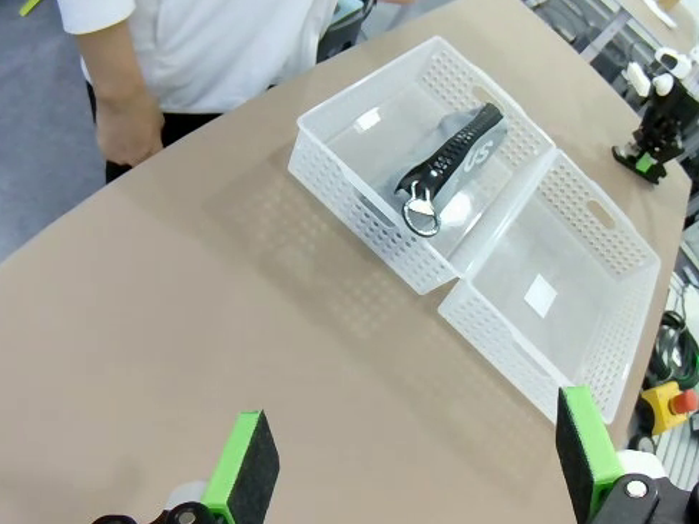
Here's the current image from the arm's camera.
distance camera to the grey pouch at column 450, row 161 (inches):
19.7
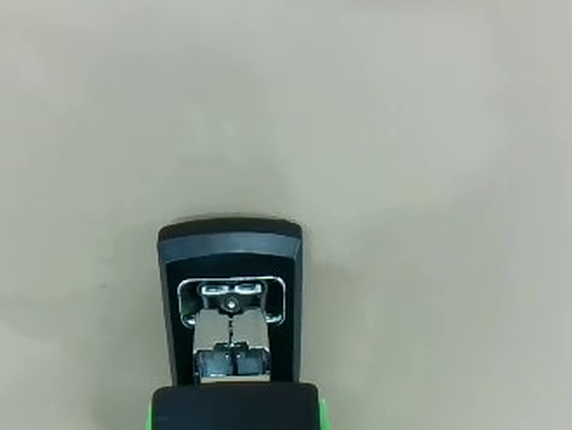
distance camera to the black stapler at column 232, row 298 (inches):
5.5
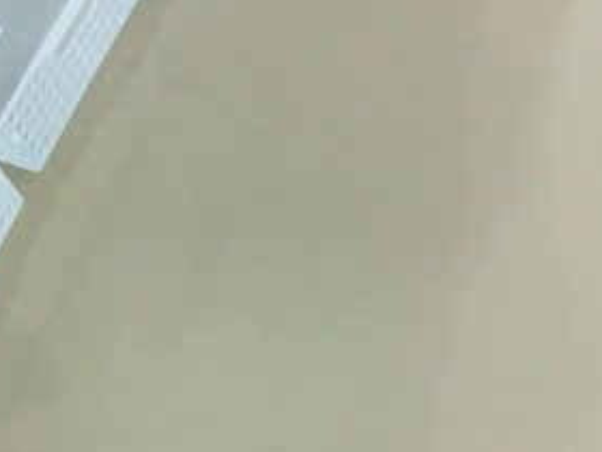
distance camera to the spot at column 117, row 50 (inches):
22.3
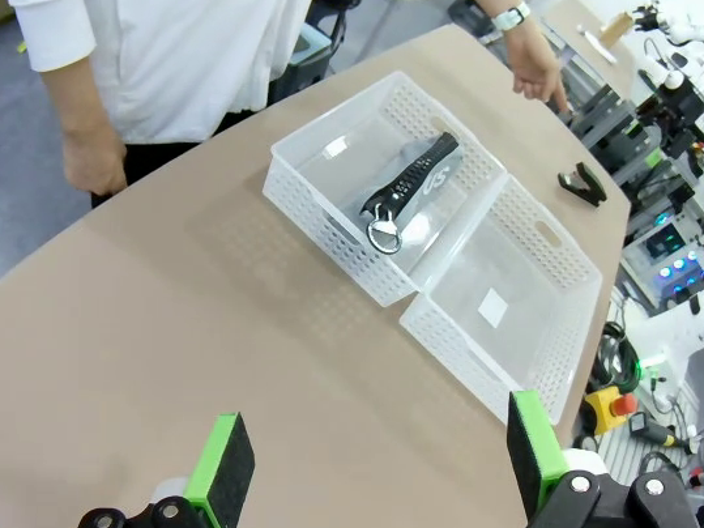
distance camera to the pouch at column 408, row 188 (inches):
19.9
